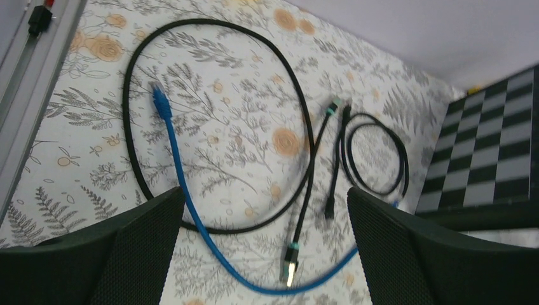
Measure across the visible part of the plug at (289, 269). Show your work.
True size: about 4.7 cm
Edge pixels: (287, 286), (293, 242)
Size in pixels = sqrt((293 - 287)^2 + (286 - 242)^2) = 44 px
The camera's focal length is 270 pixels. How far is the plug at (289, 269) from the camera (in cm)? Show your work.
Depth = focal length * true size / size in pixels = 270 * 4.7 / 44 = 28.8 cm
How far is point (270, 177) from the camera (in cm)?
32.3
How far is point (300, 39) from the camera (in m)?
0.42
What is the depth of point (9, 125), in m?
0.23
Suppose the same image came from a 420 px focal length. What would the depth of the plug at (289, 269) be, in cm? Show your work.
Depth = focal length * true size / size in pixels = 420 * 4.7 / 44 = 44.9 cm
